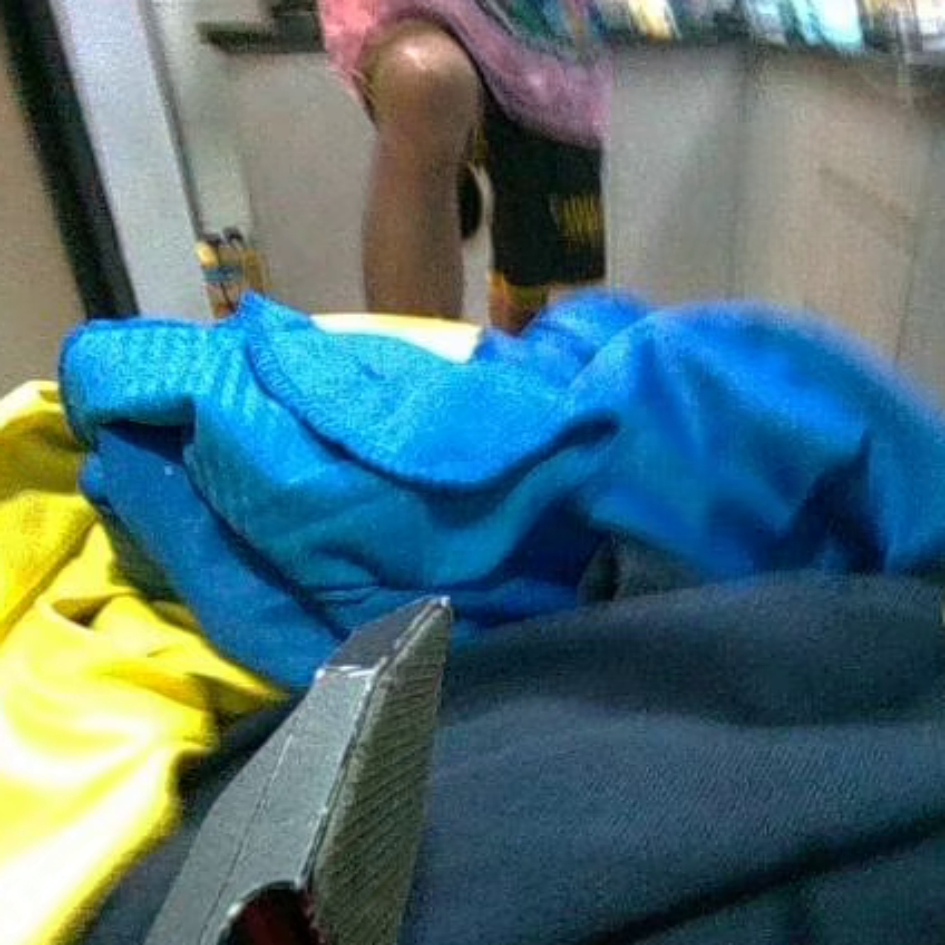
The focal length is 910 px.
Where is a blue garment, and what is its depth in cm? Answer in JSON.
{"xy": [444, 449], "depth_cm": 20.9}
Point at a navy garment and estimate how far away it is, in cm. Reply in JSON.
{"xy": [752, 803], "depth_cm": 16.0}
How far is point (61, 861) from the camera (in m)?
0.179
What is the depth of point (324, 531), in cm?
20.4
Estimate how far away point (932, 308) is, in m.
1.203
